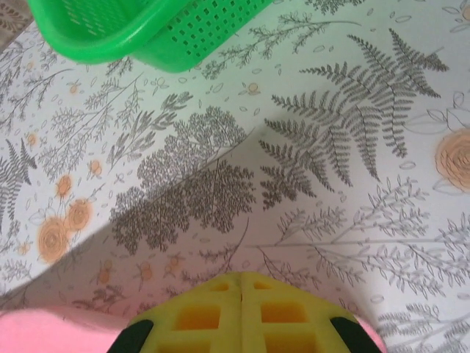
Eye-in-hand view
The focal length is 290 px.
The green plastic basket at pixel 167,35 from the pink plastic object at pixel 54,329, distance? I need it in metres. 0.284 meters
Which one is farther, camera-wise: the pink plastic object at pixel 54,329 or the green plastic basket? the pink plastic object
